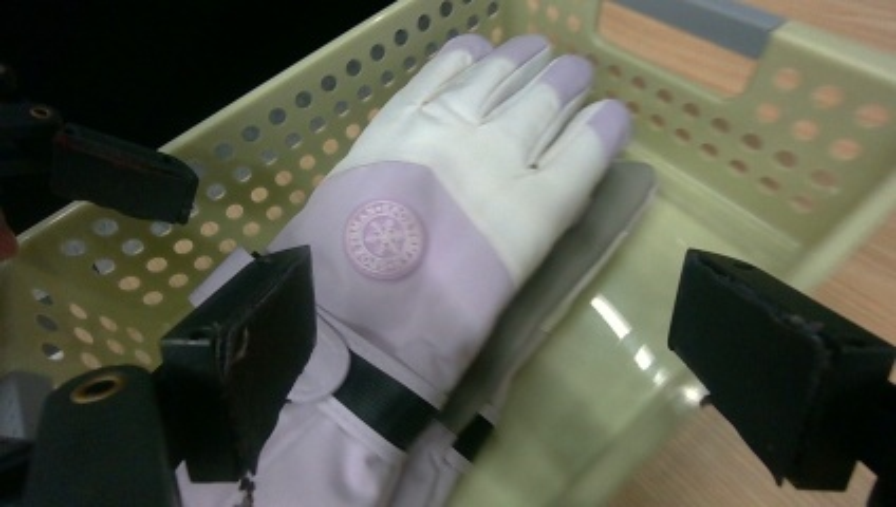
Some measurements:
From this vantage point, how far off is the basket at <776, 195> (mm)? 200 mm.
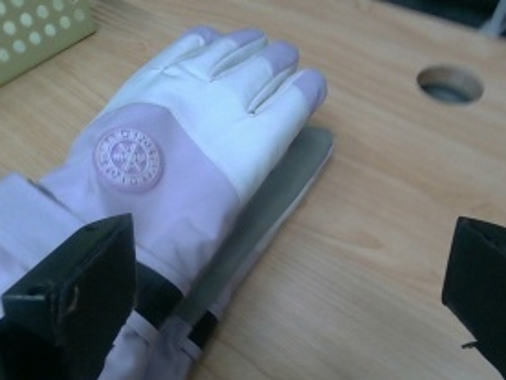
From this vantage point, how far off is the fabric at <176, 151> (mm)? 182 mm.
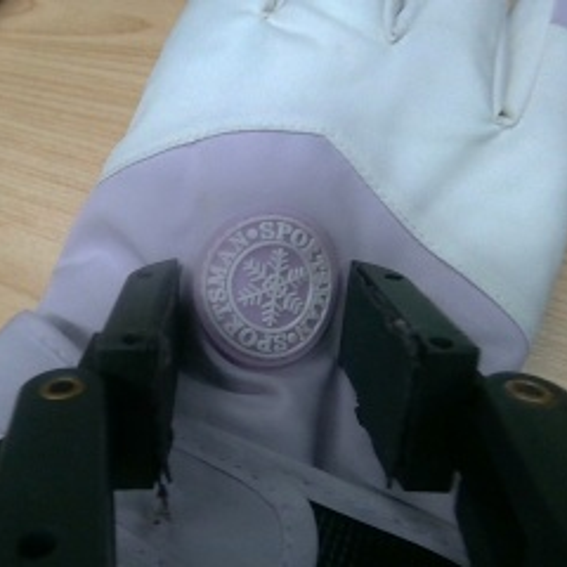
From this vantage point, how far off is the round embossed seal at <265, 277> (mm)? 94 mm.
